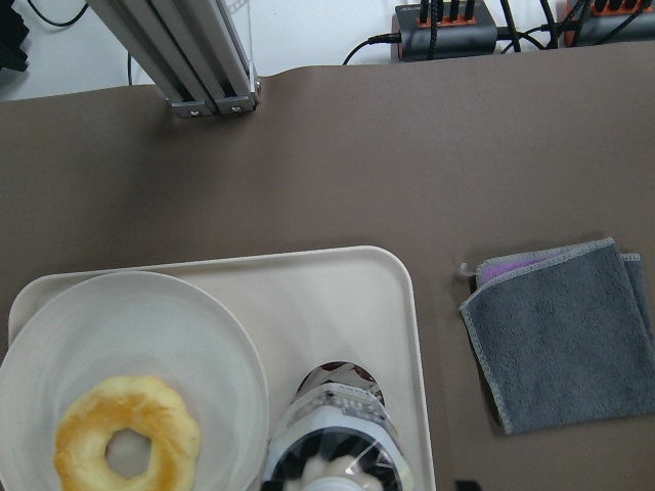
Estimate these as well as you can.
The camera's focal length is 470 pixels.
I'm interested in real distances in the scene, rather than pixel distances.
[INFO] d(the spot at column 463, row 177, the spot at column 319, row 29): 10 inches
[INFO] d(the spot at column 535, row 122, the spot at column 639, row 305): 6 inches
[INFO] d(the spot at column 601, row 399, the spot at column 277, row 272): 10 inches
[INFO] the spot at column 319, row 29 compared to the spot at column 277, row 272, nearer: The spot at column 277, row 272
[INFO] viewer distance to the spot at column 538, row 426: 13 inches
